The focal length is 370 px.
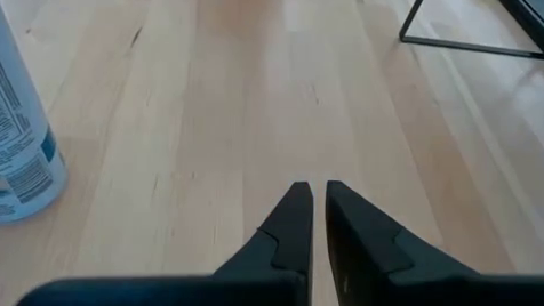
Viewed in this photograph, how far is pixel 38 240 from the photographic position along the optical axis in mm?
214

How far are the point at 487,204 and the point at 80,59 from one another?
35.1 centimetres

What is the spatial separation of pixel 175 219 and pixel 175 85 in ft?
0.414

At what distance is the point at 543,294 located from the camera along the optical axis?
35 mm

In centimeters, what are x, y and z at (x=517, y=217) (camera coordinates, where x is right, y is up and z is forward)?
(18.9, -5.0, 28.2)

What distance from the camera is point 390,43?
0.410 metres

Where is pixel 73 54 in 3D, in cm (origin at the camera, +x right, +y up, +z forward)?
(-16.8, 8.4, 31.5)

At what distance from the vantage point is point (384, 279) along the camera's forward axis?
61mm

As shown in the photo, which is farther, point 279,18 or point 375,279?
point 279,18

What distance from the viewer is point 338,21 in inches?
16.64

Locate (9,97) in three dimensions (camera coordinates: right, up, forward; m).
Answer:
(-0.116, 0.025, 0.164)

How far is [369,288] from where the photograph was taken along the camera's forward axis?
6.9 centimetres

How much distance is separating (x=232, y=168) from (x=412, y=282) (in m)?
0.217

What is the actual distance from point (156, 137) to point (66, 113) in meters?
0.068

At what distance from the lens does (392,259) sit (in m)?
0.064

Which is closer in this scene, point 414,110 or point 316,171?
point 316,171

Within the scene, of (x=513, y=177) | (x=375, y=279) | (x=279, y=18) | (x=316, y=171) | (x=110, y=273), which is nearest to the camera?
(x=375, y=279)

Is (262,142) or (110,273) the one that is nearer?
(110,273)

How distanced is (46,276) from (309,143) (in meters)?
0.191

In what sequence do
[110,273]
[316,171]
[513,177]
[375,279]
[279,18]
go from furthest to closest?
[279,18] → [513,177] → [316,171] → [110,273] → [375,279]

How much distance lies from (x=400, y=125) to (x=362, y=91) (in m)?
0.048

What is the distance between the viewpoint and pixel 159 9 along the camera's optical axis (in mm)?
378

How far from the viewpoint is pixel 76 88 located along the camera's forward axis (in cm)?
29.1
